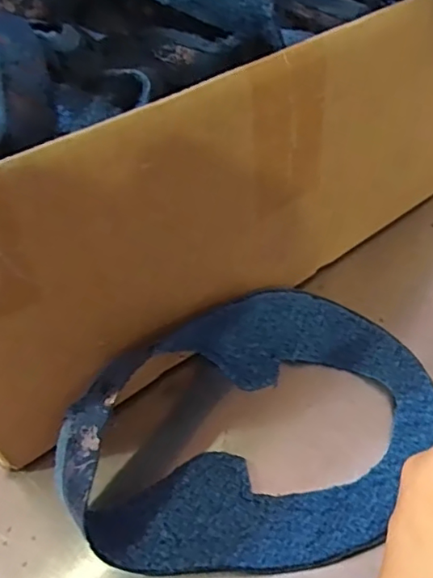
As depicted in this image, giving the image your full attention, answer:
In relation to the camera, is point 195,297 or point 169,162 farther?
point 195,297

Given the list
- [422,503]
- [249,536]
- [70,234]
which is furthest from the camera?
[249,536]

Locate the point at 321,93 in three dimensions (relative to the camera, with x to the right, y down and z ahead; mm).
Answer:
(65, -121, 338)

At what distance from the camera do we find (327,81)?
1.101 ft

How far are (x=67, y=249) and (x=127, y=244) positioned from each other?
39 millimetres

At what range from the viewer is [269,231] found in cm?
37.7

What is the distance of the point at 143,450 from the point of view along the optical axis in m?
0.418

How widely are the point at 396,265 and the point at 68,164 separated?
0.321 metres

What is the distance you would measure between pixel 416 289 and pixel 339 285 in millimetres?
64

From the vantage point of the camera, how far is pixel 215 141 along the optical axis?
0.300 metres

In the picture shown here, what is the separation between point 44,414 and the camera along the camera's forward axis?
1.100ft

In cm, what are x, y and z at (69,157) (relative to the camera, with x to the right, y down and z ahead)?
(-6.6, -6.0, 24.9)

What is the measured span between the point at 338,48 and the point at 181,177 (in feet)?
0.415

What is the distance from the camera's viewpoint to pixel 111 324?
1.099ft

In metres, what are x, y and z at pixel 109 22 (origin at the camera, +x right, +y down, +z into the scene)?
(-0.073, -0.181, 0.376)

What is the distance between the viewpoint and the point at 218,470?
34.1 cm

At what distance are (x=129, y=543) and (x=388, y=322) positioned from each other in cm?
25.6

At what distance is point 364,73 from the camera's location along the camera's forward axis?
35.4cm

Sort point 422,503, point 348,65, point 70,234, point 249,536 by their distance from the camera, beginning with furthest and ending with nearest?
point 348,65, point 249,536, point 70,234, point 422,503

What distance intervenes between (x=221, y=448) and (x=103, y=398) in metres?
0.091

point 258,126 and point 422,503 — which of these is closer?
point 422,503

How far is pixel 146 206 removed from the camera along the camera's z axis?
0.298 m

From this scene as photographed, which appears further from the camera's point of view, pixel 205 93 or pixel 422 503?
pixel 205 93
